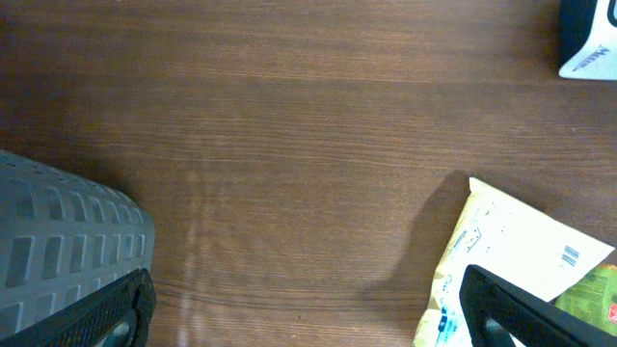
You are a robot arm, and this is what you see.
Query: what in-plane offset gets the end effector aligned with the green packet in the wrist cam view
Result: 25.8 cm right, 15.9 cm down.
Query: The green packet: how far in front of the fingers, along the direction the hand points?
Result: 13.6 cm.
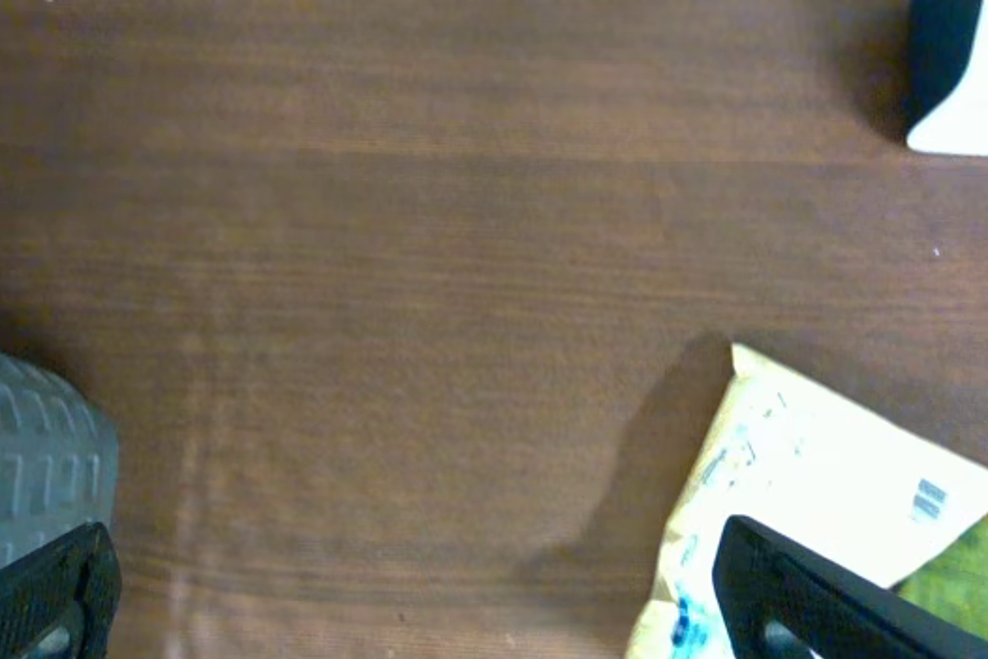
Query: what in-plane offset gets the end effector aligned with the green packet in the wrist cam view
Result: 25.8 cm right, 16.0 cm down.
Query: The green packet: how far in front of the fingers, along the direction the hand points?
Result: 13.5 cm.
